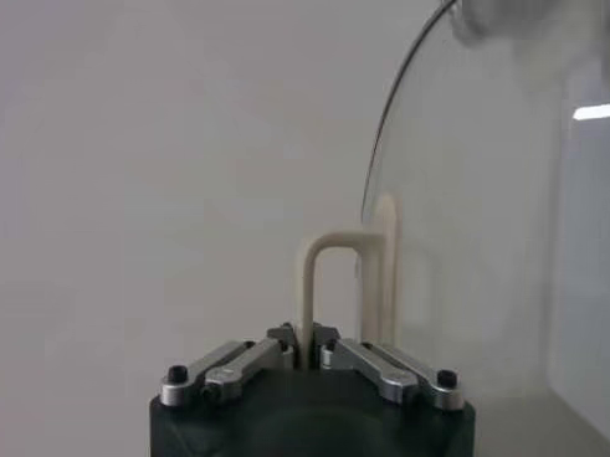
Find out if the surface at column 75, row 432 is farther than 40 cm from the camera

yes

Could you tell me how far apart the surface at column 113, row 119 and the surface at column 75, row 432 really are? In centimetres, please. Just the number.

56.2

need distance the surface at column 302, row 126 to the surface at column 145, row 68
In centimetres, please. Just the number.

26.2

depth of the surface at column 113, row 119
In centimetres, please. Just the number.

63.8

